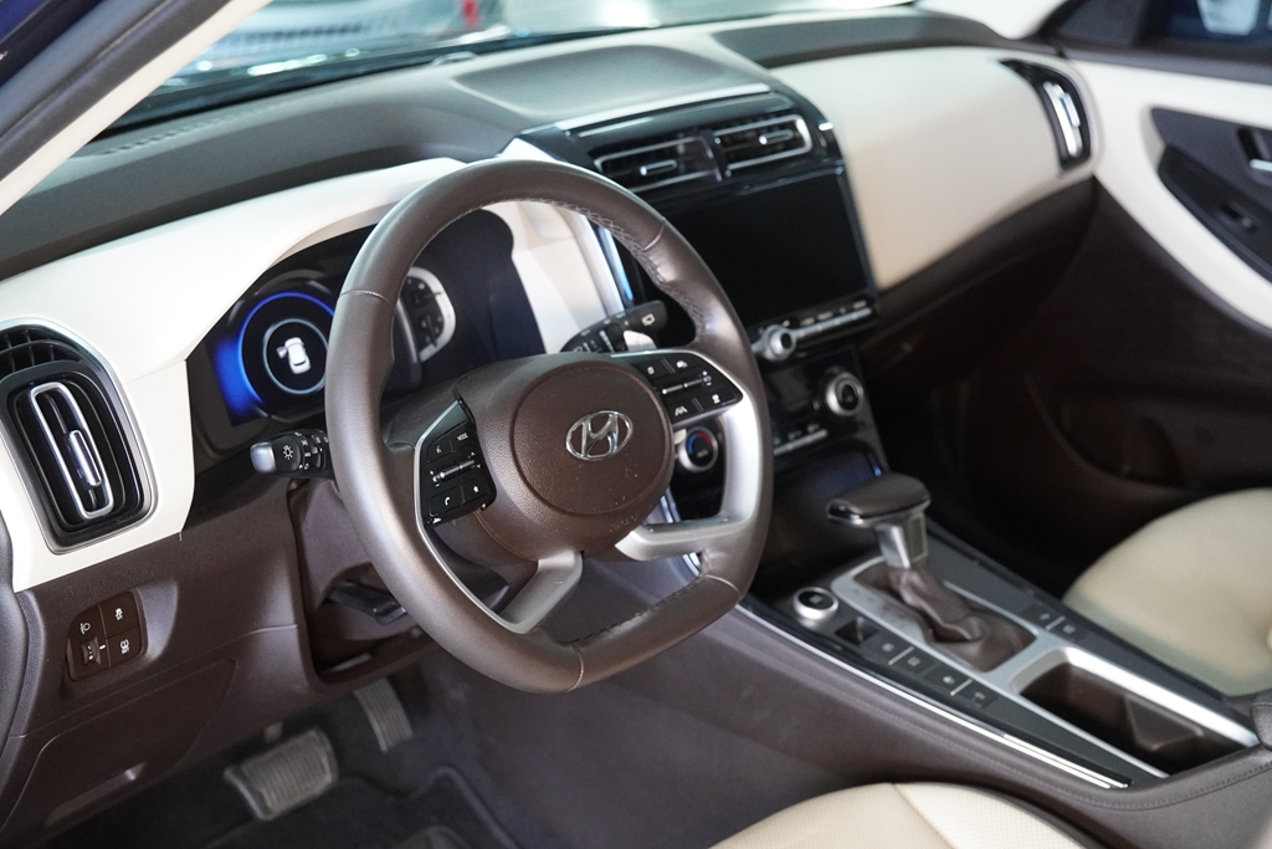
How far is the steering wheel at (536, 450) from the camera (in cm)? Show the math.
Endpoints: (549, 161), (549, 694)
Physical span ≈ 37.1 cm
Apparent span = 694 − 161 = 533 px
Focal length ≈ 1590 px
Depth = focal length × physical span ÷ apparent span = 1590 × 37.1 ÷ 533 = 110.7 cm
